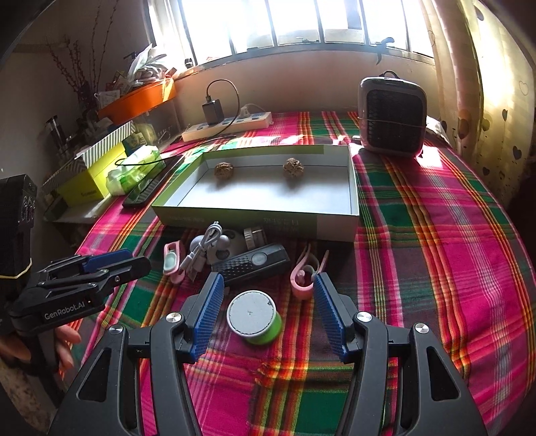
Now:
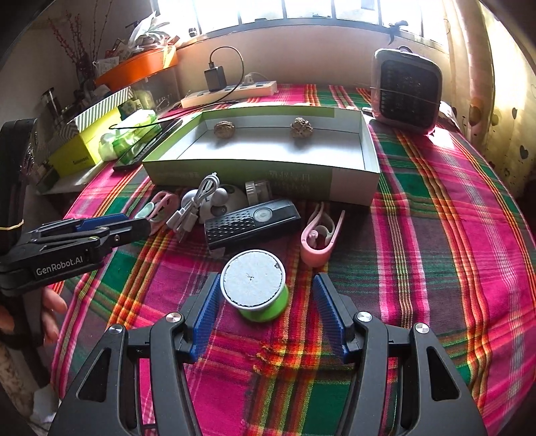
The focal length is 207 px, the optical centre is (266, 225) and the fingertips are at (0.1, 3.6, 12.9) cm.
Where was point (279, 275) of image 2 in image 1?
[271, 310]
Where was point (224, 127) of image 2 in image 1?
[223, 169]
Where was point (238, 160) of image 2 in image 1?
[237, 209]
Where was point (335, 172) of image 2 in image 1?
[319, 218]
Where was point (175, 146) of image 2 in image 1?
[179, 189]
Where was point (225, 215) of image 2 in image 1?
[228, 259]
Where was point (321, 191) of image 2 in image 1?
[309, 232]
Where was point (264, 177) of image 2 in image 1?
[260, 223]
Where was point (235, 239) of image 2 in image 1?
[237, 280]
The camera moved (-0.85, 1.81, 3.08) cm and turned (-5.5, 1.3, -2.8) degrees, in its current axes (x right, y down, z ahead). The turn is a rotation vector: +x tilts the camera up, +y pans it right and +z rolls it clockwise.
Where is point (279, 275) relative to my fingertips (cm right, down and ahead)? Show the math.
Match in image 1: (271, 310)
Lens distortion: small
Corrected for the turn = (271, 310) rotated by (5.5, -1.3, 2.8) degrees = (263, 288)
Shift in x = 263 - 279 = -16 px
Pixels from centre = 263 - 266 = -3 px
Depth = (focal length * move right - pixels from centre * move ahead) / shift = (207 * (-0.85) - (-3) * 3.08) / (-16) = (-175.95 - (-9.24)) / (-16) = -166.71 / (-16) = 10.4 cm
Right of the camera = (x - centre x) * depth / focal length = (279 - 266) * 10.4 / 207 = 0.7 cm
Down from the camera = (y - centre y) * depth / focal length = (275 - 225) * 10.4 / 207 = 2.5 cm
From the fingertips = (right, down, depth) - fingertips = (0.7, 2.5, 10.4) - (0.1, 3.6, 12.9) = (0.6, -1.1, -2.5) cm
Would the fingertips close on that exact spot? maybe
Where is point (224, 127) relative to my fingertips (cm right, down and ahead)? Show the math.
Match in image 1: (223, 169)
Lens distortion: too large to triangulate
Depth ≈ 25.5 cm
Right of the camera ≈ -5.8 cm
Down from the camera ≈ -13.3 cm
From the fingertips = (right, down, depth) - fingertips = (-5.8, -13.3, 25.5) - (0.1, 3.6, 12.9) = (-5.9, -16.9, 12.6) cm
Would the fingertips close on that exact spot? no
